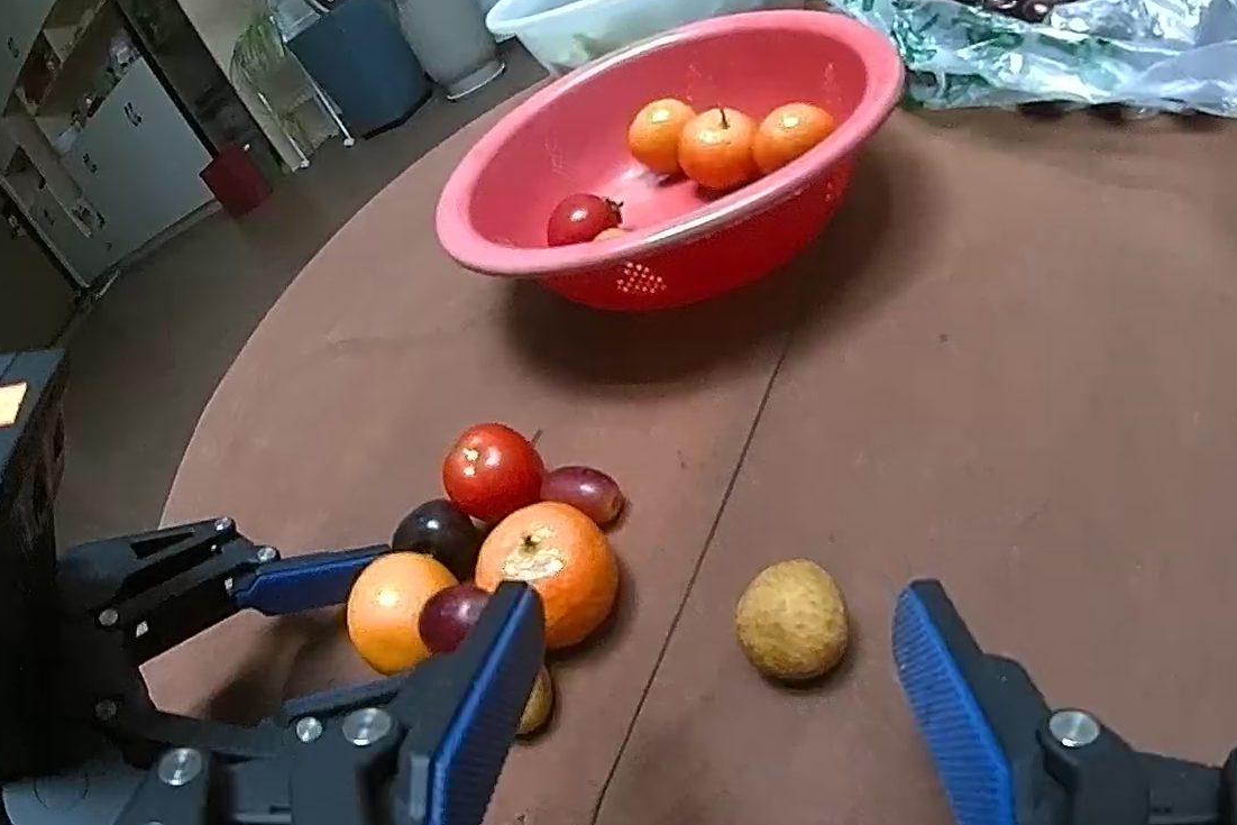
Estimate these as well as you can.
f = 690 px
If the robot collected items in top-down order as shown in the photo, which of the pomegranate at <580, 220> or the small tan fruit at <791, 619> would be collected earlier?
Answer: the pomegranate
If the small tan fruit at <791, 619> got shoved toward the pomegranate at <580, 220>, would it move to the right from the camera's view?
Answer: no
